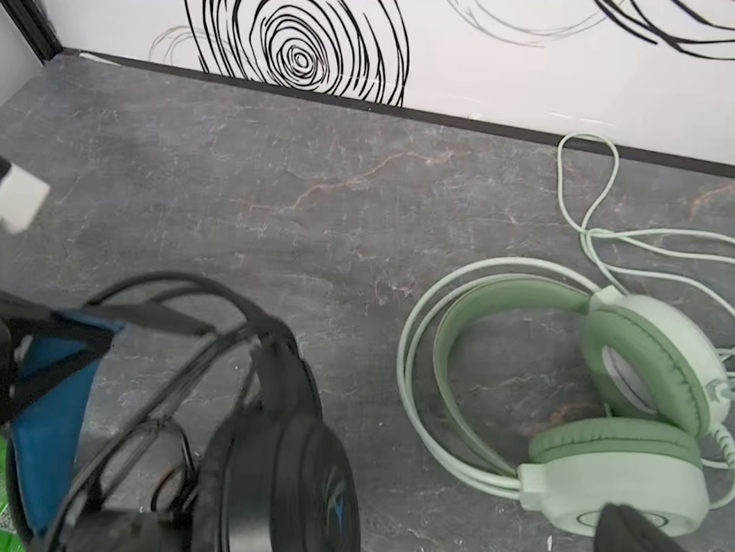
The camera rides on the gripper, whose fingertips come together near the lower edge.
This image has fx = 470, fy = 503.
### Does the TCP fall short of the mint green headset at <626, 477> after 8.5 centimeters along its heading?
yes

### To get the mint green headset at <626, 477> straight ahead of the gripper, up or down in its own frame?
down

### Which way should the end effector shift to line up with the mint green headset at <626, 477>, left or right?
right

